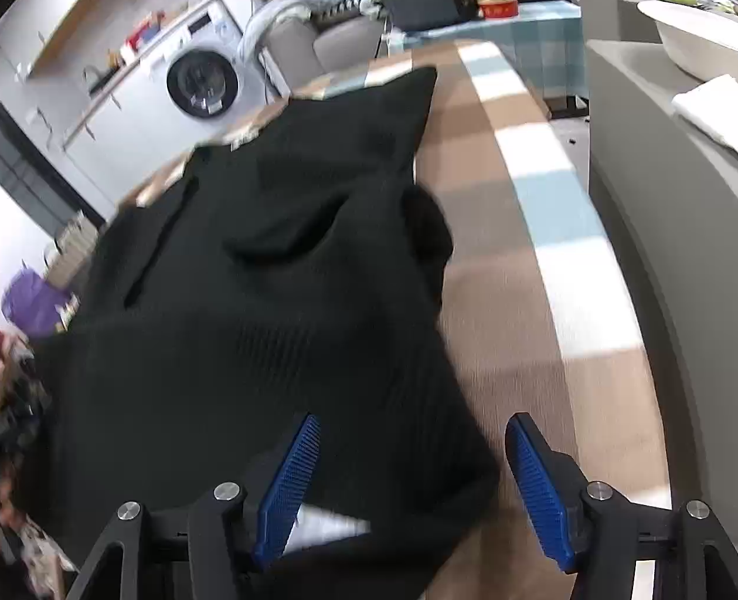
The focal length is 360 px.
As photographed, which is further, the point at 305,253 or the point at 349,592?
the point at 305,253

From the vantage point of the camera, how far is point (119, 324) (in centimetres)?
28.2

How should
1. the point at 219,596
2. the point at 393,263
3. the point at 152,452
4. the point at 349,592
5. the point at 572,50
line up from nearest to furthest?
the point at 219,596 → the point at 349,592 → the point at 393,263 → the point at 152,452 → the point at 572,50

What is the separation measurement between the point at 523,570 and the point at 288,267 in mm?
203

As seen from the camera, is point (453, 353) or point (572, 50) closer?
point (453, 353)

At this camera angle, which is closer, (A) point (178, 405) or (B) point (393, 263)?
(B) point (393, 263)

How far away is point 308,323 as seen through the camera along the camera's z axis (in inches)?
6.97

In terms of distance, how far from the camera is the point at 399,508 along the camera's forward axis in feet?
0.411

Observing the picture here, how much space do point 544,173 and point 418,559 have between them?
0.700 ft

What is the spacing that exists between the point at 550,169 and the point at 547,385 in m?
0.138

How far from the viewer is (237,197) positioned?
1.027 ft

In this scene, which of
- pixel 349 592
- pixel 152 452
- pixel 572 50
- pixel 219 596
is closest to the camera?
pixel 219 596

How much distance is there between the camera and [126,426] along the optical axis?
0.741ft

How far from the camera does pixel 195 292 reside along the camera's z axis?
10.16 inches

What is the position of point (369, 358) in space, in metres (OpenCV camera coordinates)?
(0.000, 0.025, 0.157)

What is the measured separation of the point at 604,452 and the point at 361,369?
10.8 centimetres

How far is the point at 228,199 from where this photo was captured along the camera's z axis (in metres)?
0.325

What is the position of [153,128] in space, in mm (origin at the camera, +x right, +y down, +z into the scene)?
(-1402, -1111, 1809)

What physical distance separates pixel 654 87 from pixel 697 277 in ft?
0.391

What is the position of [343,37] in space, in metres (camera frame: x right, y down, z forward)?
(-0.147, -1.140, 1.258)

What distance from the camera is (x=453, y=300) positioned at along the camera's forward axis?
17.0 centimetres

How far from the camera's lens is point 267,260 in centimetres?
23.5

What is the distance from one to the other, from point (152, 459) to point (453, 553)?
0.202 m
